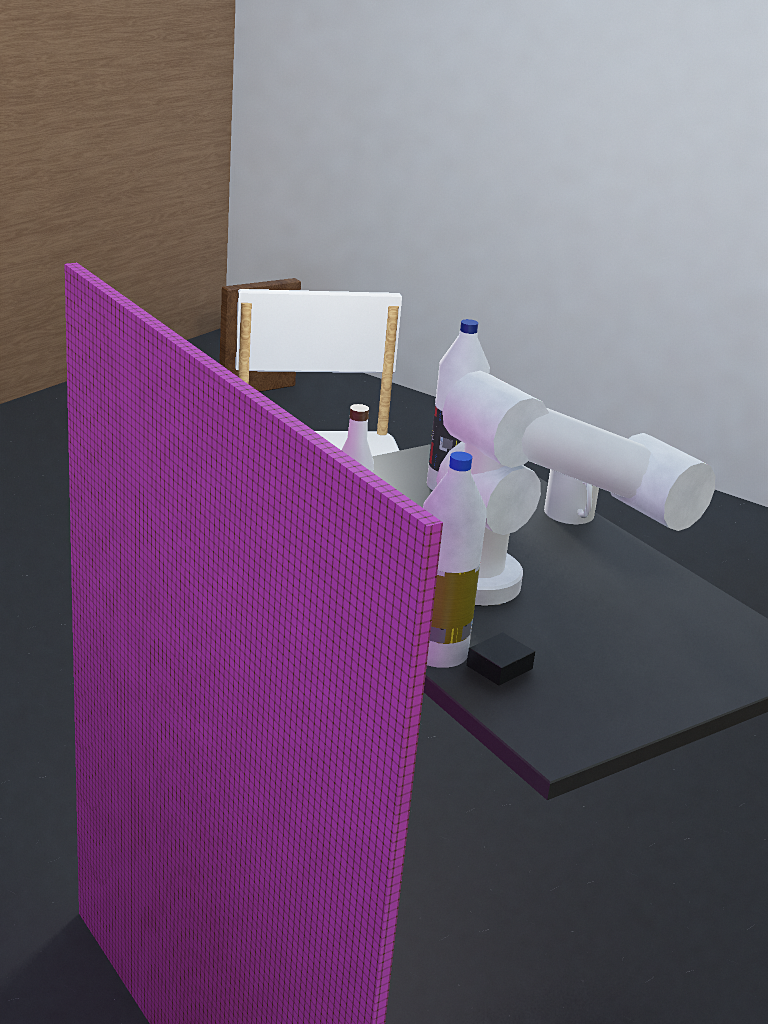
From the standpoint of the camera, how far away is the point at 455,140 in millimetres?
4795

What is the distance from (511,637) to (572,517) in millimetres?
464

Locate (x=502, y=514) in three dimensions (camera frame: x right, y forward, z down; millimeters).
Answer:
(177, 2048, 4)

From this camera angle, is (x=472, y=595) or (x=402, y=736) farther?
(x=472, y=595)

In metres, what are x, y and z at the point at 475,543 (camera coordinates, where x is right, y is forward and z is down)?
(0.125, 1.871, 0.043)

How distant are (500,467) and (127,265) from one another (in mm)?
3389

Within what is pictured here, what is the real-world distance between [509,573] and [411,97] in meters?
3.120

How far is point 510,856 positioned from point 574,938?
254 millimetres

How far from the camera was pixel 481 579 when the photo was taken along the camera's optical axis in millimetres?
2114

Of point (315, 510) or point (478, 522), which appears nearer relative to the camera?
point (315, 510)

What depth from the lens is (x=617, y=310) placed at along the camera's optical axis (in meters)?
4.653

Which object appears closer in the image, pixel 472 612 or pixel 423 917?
pixel 472 612

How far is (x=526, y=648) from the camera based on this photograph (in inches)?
76.91

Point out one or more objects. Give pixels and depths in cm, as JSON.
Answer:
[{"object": "box", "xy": [500, 658], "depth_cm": 192.4}]

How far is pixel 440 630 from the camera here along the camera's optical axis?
1.920 m

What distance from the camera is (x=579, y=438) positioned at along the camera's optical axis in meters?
2.007

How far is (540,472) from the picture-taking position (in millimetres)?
4671

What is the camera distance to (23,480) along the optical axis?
429.2 cm
